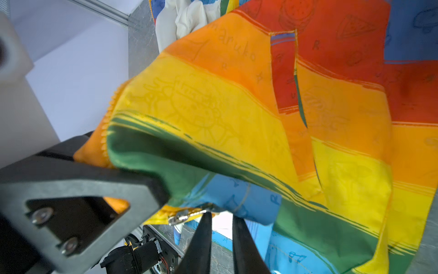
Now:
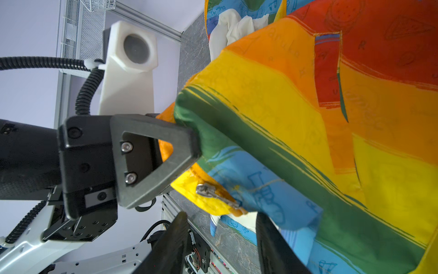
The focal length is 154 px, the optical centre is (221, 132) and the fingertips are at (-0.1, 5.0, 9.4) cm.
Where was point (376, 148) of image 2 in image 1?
[332, 148]
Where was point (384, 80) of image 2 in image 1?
[337, 80]
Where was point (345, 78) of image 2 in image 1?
[302, 80]
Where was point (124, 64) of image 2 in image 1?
out of view
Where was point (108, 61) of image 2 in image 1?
out of view
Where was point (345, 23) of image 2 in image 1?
[300, 21]
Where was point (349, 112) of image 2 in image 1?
[307, 116]
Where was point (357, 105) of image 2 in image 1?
[314, 107]
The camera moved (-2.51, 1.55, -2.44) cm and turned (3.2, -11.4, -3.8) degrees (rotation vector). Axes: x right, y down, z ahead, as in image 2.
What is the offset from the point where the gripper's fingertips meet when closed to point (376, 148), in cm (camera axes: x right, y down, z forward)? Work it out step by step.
Match in image 1: (332, 148)
Lens distortion: small
Without the rotation = (332, 148) rotated by (-3.2, 11.4, 3.8) degrees = (387, 171)
Parallax in y = 171 - 148 = 23 px
Pixels from centre = 171 - 132 = 39 px
Depth = (focal length × move down - pixels from centre × move ahead) / parallax = (154 × 1.55 - 39 × (-2.44)) / 23 = (238.7 - (-95.16)) / 23 = 333.86 / 23 = 14.5 cm
Right of the camera ≈ 14.7 cm
Down from the camera ≈ 1.4 cm
Offset = (right, down, depth) - fingertips = (14.7, 1.4, 14.5) - (-0.1, 5.0, 9.4) = (14.8, -3.6, 5.1) cm
If I closed now, would that point be between the fingertips? no
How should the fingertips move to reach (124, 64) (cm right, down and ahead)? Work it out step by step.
Match in image 1: out of view, so can't triangulate
Depth ≈ 12.9 cm
Right of the camera ≈ -8.2 cm
Down from the camera ≈ -5.3 cm
Offset = (right, down, depth) - fingertips = (-8.2, -5.3, 12.9) - (-0.1, 5.0, 9.4) = (-8.1, -10.3, 3.5) cm
If I closed now, would that point be between the fingertips? no
